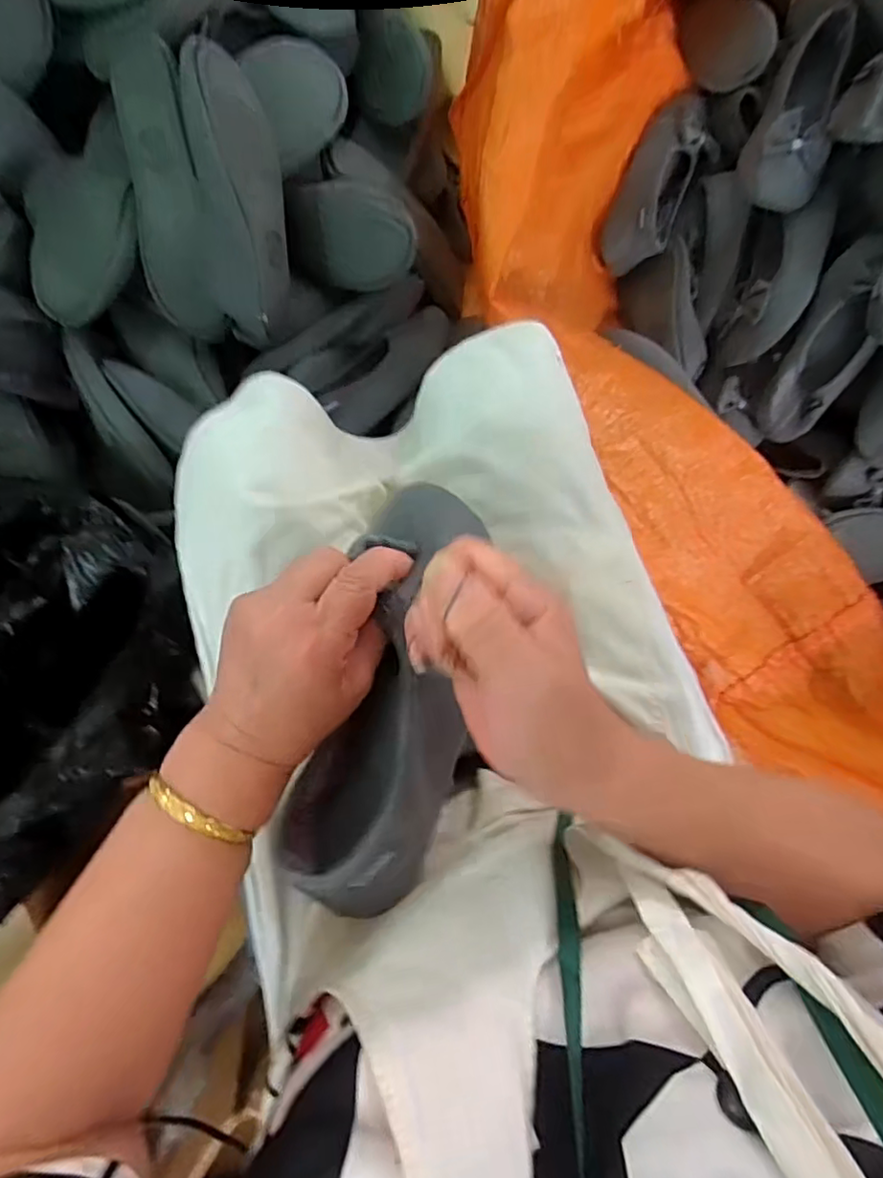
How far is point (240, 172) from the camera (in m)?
0.561
